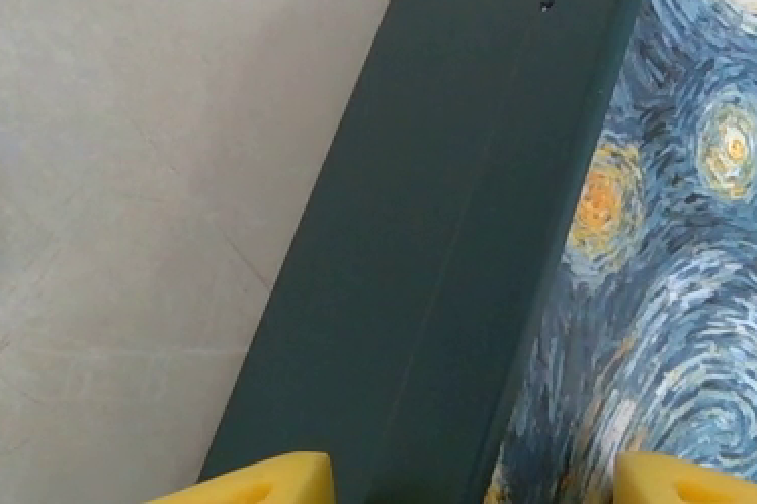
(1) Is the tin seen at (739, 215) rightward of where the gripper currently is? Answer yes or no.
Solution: yes
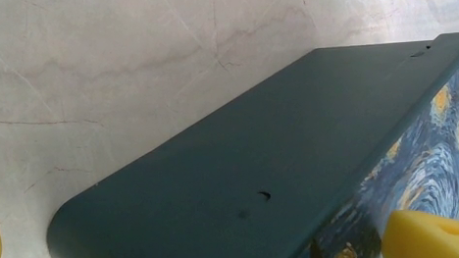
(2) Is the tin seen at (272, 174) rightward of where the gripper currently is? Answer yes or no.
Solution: yes
